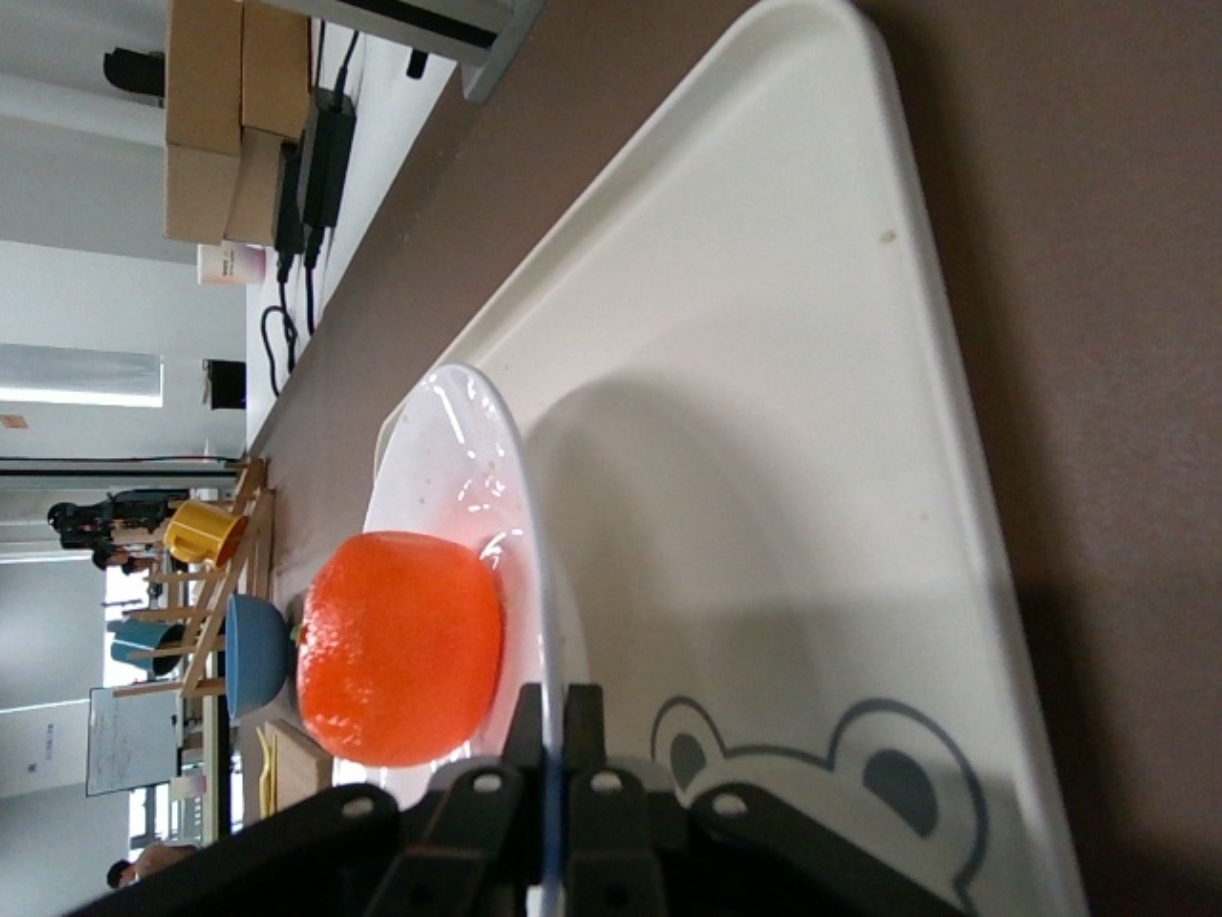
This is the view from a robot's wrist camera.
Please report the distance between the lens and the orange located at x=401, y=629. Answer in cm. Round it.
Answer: 21 cm.
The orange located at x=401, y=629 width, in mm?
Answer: 58 mm.
